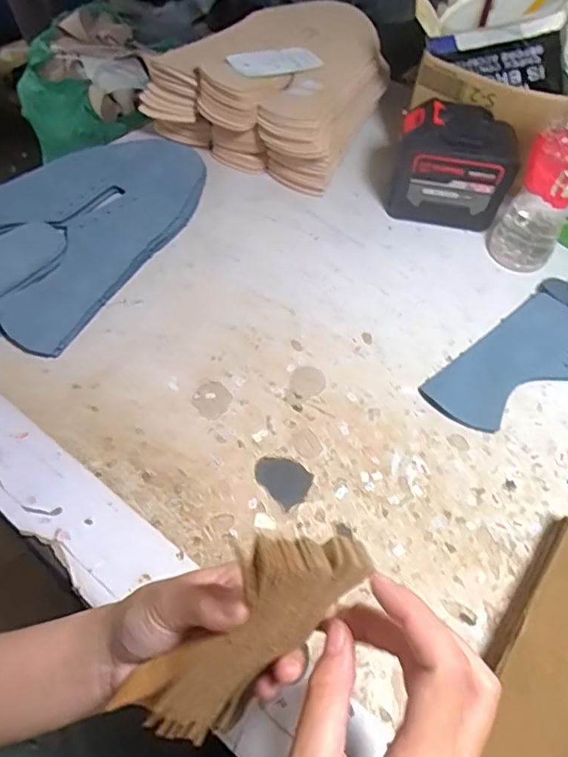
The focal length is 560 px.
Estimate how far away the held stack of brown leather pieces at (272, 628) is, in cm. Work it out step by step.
Endpoints: (345, 535), (158, 736)
Actual size ~ 12.4 cm
Size in pixels = sqrt((345 - 158)**2 + (736 - 535)**2) = 275 px
Distance = focal length * actual size / size in pixels = 560 * 12.4 / 275 = 25.3 cm
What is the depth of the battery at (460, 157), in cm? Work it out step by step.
Endpoints: (469, 104), (445, 227)
Actual size ~ 13.1 cm
Size in pixels = sqrt((469 - 445)**2 + (227 - 104)**2) = 125 px
Distance = focal length * actual size / size in pixels = 560 * 13.1 / 125 = 58.7 cm
